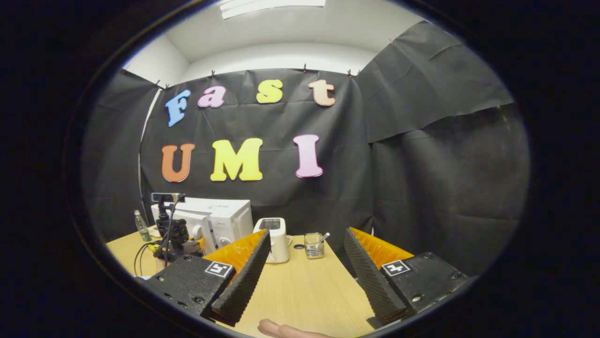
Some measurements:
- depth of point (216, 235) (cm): 42.0
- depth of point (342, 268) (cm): 44.9
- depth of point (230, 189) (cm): 88.8
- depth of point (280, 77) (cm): 100.6
